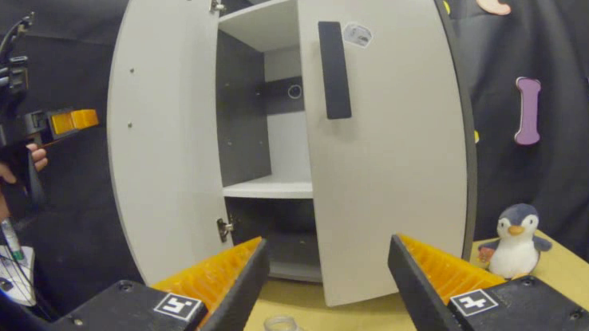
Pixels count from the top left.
Which is farther from the spot the photo was taken from, the surface at (254, 325) or the surface at (310, 40)?
the surface at (254, 325)
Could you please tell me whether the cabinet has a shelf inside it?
Yes, there is a shelf inside the cabinet.
Please tell me the depth of the penguin plush located at (515, 240) as seen from the camera.
14.4 inches
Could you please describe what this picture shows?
A gripper with orange pads faces a white and grey cabinet with one door open, with a plush penguin to the right and dark fabric behind.
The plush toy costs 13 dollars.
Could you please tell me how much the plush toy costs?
13 dollars
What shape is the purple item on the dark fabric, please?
It is shaped like a bone.
